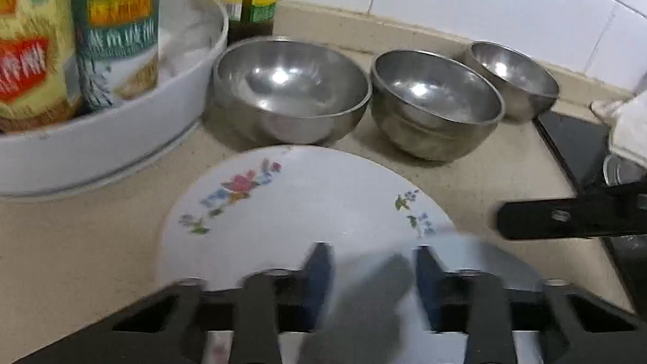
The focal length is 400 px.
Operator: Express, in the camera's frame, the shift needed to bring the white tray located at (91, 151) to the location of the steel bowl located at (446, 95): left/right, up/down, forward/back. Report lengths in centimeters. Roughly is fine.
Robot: right by 23, then up by 5, then forward by 16
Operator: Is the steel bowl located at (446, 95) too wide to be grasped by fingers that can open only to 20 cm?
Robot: No.
